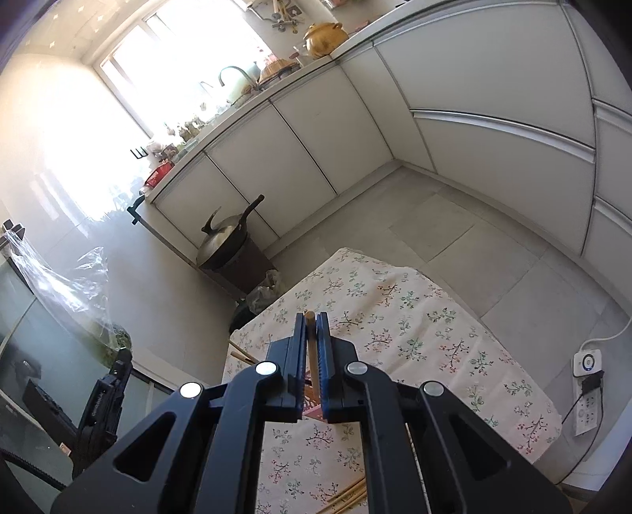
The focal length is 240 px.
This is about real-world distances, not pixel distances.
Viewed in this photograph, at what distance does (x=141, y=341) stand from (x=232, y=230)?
0.59m

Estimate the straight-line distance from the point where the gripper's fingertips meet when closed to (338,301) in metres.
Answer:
0.44

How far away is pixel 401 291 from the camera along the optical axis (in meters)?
0.48

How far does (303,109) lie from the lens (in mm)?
1033

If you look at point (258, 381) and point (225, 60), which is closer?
point (258, 381)

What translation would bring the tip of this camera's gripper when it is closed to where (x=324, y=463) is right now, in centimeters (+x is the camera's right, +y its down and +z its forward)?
(2.1, 31.5, 18.7)

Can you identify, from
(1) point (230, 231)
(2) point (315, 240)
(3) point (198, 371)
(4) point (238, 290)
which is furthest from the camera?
(2) point (315, 240)

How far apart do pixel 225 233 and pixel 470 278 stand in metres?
0.97

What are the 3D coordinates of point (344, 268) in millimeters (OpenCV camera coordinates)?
(82, 17, 625)

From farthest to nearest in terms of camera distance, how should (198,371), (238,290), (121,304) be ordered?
(238,290) > (198,371) > (121,304)

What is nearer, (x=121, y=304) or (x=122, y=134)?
(x=121, y=304)

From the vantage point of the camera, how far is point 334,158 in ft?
3.96

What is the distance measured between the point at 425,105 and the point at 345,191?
0.72 meters

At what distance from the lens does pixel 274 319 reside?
0.64 m

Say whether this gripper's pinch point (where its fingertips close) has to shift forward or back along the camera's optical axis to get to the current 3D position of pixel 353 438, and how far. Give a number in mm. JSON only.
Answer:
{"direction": "forward", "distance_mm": 198}

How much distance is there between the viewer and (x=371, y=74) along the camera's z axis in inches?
30.88

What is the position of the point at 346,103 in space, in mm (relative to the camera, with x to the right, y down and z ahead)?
(175, -807, 1051)

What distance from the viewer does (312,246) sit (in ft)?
4.29

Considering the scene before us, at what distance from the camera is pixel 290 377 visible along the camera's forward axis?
2.90 inches

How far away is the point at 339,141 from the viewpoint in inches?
45.79

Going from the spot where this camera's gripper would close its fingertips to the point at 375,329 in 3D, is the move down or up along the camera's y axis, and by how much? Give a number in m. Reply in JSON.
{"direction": "down", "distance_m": 0.098}

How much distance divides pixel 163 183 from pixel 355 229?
1.02 meters

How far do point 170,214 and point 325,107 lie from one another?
98.6 centimetres

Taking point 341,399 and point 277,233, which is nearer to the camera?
point 341,399

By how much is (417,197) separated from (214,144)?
3.363 ft

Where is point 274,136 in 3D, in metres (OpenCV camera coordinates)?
(-0.187, -0.616, 1.077)

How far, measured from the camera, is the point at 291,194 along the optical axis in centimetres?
126.6
